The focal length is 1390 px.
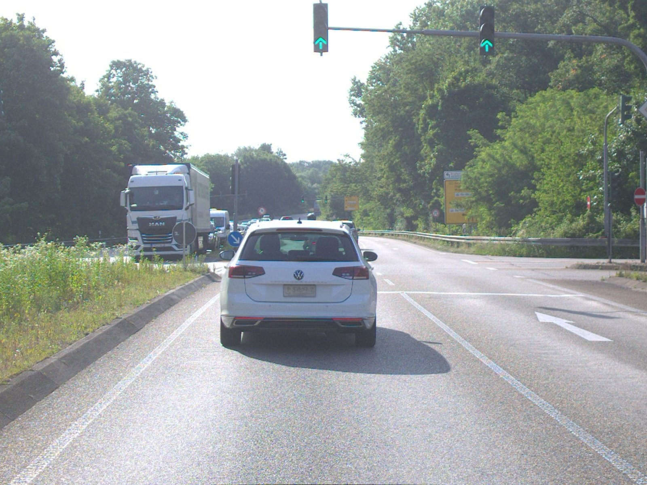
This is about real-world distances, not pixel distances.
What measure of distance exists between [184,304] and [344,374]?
9.90m

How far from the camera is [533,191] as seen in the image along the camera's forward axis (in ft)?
247

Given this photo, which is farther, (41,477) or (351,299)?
(351,299)

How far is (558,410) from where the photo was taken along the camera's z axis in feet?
36.5

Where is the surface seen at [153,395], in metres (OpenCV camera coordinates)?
(-1.44, 1.29, 11.77)

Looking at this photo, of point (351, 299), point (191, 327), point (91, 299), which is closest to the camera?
point (351, 299)

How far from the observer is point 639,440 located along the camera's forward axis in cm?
955

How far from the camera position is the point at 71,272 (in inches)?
804

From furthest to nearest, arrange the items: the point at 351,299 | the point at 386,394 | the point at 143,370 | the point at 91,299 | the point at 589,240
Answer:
1. the point at 589,240
2. the point at 91,299
3. the point at 351,299
4. the point at 143,370
5. the point at 386,394

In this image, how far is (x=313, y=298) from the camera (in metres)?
14.4

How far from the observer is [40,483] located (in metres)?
7.86

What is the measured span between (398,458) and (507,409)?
2.50 m

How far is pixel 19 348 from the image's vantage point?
14.0 metres

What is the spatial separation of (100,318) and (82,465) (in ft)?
30.0

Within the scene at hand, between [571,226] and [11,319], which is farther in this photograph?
[571,226]

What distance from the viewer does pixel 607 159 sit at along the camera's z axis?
6134 centimetres

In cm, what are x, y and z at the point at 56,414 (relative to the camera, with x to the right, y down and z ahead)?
(-203, 130, 1055)

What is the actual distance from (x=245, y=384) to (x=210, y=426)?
7.88 ft

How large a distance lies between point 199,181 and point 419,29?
24.8m

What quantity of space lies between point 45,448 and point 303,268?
225 inches

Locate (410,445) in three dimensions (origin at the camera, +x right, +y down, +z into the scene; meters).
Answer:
(0.59, 1.36, 9.34)

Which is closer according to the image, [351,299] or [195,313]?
[351,299]

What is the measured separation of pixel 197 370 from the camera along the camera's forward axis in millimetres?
13764
